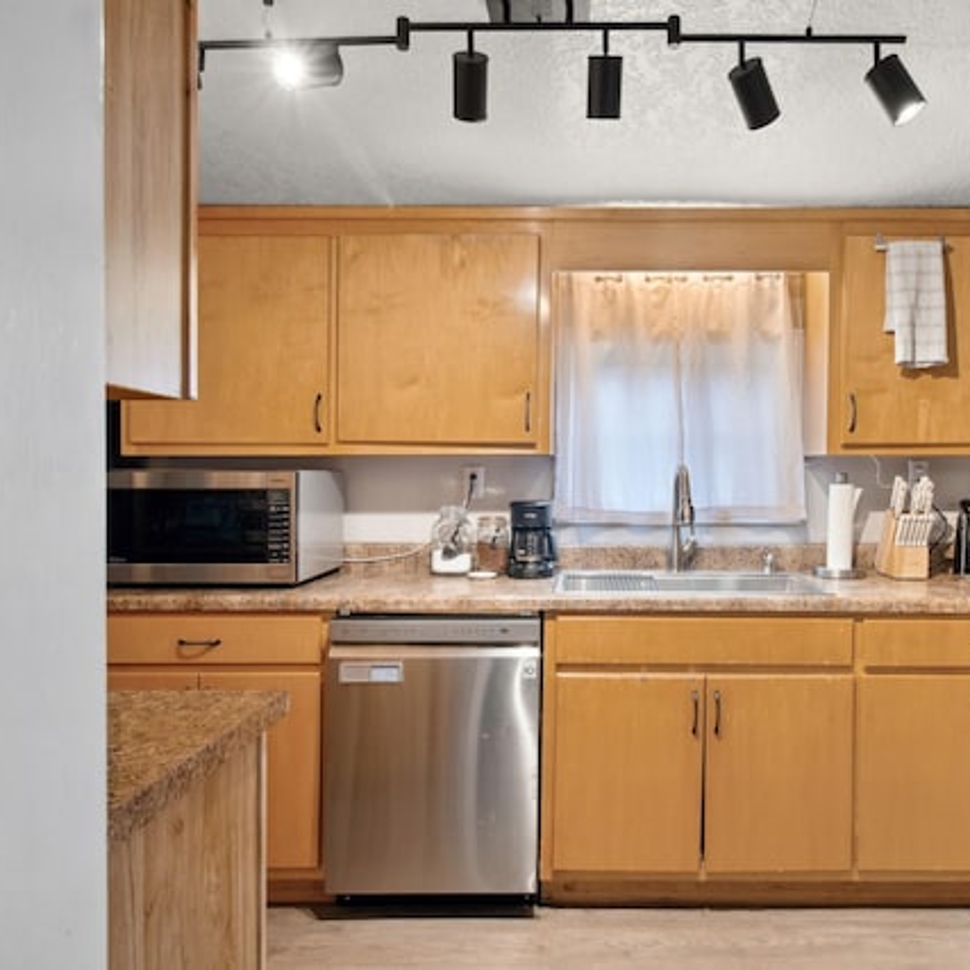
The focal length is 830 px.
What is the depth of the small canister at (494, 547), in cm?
294.9
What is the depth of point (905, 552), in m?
2.782
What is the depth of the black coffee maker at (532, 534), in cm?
280.9
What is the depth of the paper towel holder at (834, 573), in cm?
284.5
